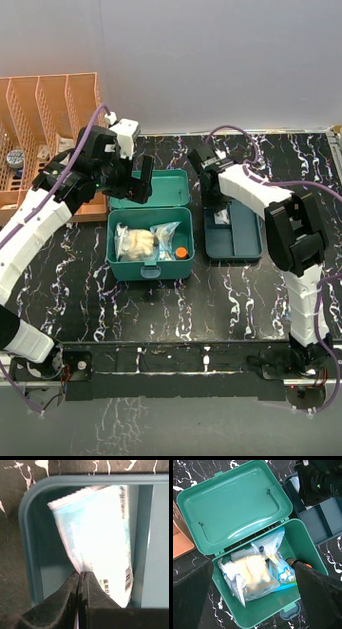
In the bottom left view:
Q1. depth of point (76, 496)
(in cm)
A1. Its depth is about 12.8 cm.

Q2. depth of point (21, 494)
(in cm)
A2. Its depth is about 15.2 cm.

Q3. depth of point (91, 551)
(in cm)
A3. Its depth is about 14.1 cm.

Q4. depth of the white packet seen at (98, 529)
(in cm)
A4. Its depth is about 13.7 cm.

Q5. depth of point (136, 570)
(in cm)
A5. Its depth is about 18.2 cm.

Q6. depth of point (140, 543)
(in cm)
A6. Its depth is about 17.1 cm.

